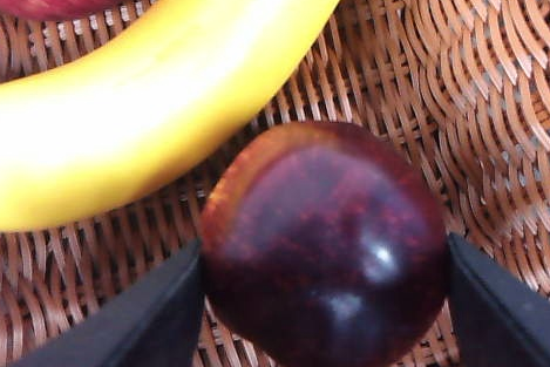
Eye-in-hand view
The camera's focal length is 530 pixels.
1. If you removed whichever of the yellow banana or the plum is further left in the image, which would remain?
the plum
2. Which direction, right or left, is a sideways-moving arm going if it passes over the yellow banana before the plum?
right
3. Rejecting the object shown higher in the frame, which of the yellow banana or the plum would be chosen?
the plum
